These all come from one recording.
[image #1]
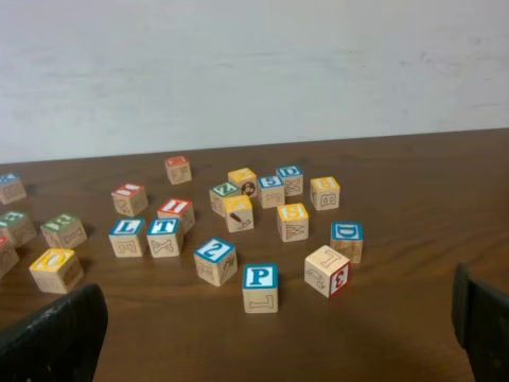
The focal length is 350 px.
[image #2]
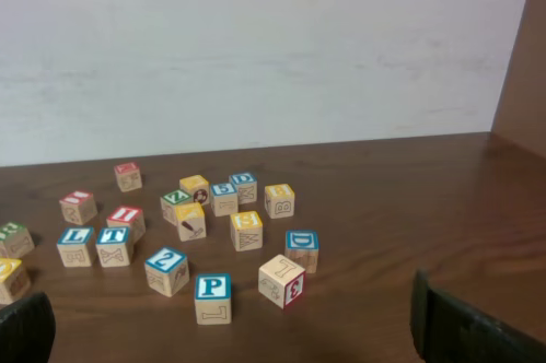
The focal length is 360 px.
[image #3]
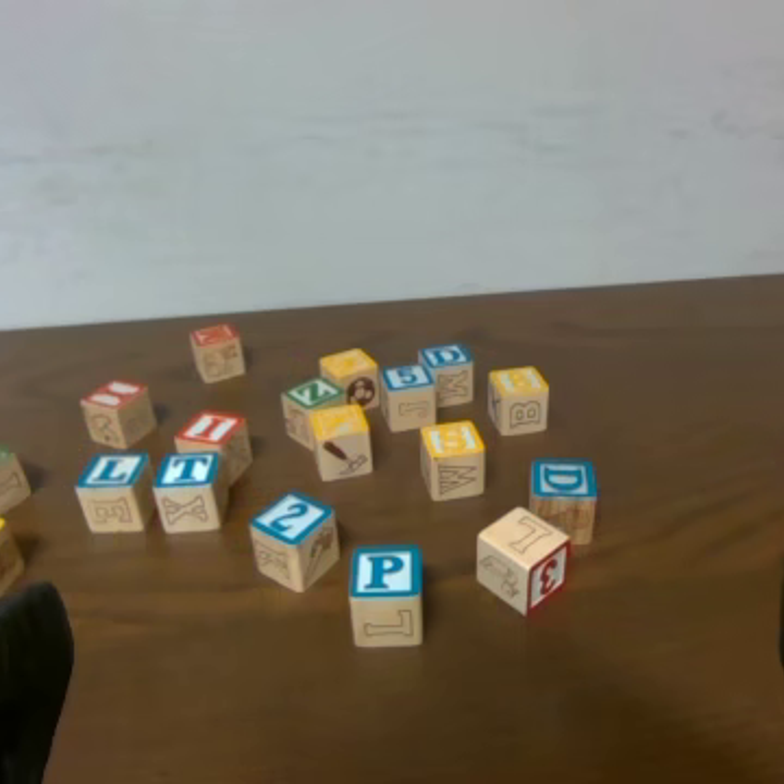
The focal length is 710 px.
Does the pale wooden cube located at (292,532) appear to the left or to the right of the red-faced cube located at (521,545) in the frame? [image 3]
left

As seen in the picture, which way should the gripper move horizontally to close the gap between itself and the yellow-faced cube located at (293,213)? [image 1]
right

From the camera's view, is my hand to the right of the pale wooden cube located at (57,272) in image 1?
Yes

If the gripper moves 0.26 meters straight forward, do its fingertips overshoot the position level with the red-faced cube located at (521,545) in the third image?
Yes

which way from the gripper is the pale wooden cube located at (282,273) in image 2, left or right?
right

